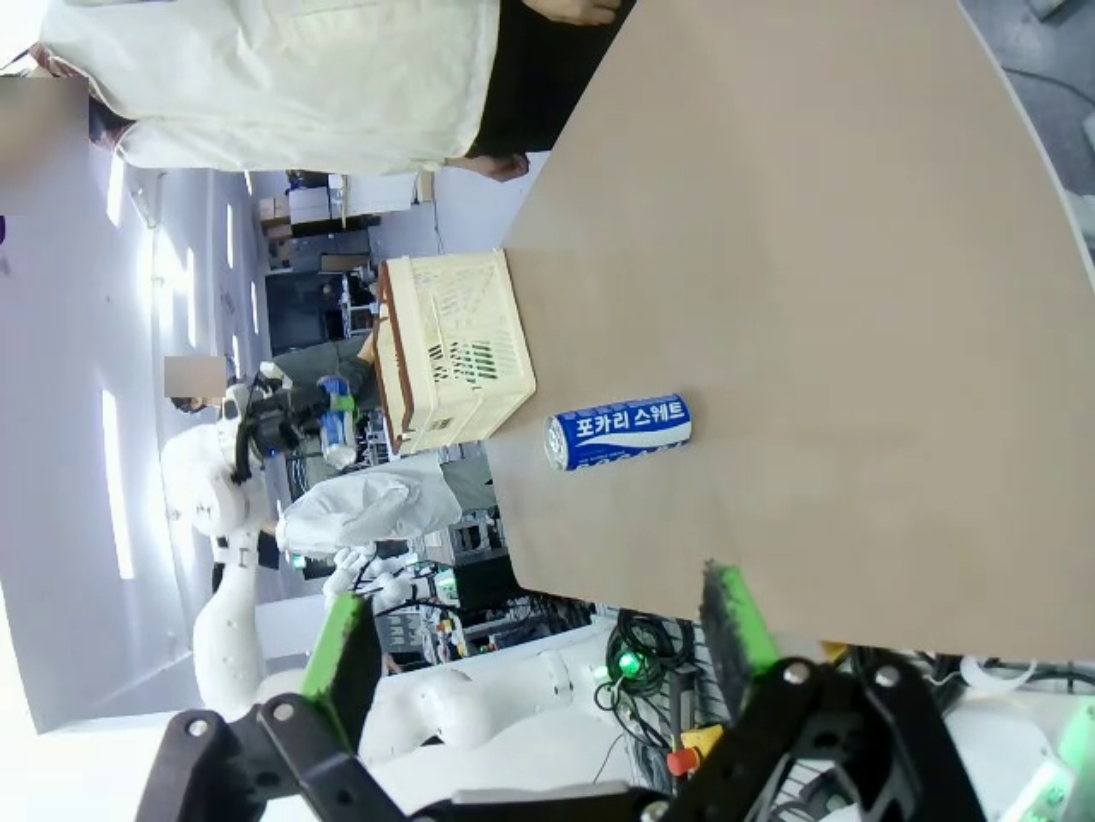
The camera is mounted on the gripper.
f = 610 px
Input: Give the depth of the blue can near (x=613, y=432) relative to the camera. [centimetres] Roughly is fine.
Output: 55 cm
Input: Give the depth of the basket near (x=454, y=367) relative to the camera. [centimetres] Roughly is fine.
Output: 92 cm
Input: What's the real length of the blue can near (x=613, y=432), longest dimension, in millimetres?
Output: 138 mm
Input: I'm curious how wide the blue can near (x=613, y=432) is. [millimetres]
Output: 50 mm
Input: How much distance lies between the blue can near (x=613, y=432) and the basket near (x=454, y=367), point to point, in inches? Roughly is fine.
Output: 17 in
